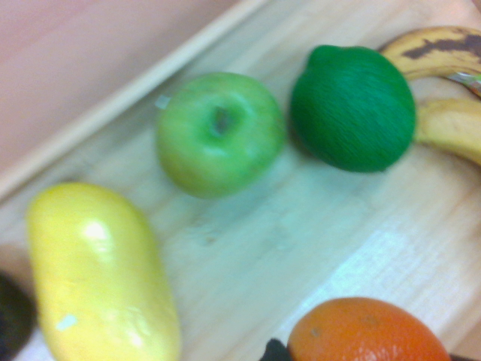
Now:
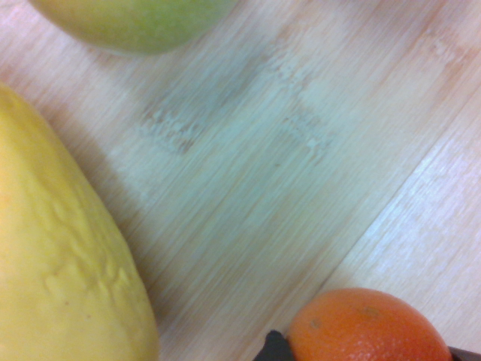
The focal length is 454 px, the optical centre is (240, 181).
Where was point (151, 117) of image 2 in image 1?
[195, 223]
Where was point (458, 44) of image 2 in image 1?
[371, 202]
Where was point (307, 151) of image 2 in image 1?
[278, 253]
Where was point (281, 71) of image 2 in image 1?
[271, 205]
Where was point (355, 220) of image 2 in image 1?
[300, 297]
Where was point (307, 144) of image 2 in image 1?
[279, 248]
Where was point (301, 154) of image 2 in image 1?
[275, 254]
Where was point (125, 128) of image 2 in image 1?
[179, 226]
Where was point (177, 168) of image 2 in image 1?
[204, 253]
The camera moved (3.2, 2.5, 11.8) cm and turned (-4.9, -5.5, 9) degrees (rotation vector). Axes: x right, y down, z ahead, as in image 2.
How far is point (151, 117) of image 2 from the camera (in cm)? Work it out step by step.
Match in image 1: (195, 223)
Lens distortion: small
Without the rotation = (195, 223) rotated by (4.9, 5.5, -9) degrees = (243, 187)
Parallax in x = 243 - 151 = 92 px
Pixels from centre = 243 - 240 = 3 px
Depth = (focal length * move right - pixels from centre * move ahead) / parallax = (454 * 3.2 - 3 * 11.8) / 92 = (1452.8 - 35.4) / 92 = 1417.4 / 92 = 15.4 cm
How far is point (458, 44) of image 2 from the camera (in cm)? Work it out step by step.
Match in image 1: (371, 202)
Lens distortion: small
Without the rotation = (371, 202) rotated by (4.9, 5.5, -9) degrees = (418, 138)
Parallax in y = 138 - 44 = 94 px
Pixels from centre = 138 - 181 = -43 px
Depth = (focal length * move down - pixels from centre * move ahead) / parallax = (454 * 2.5 - (-43) * 11.8) / 94 = (1135 - (-507.4)) / 94 = 1642.4 / 94 = 17.5 cm
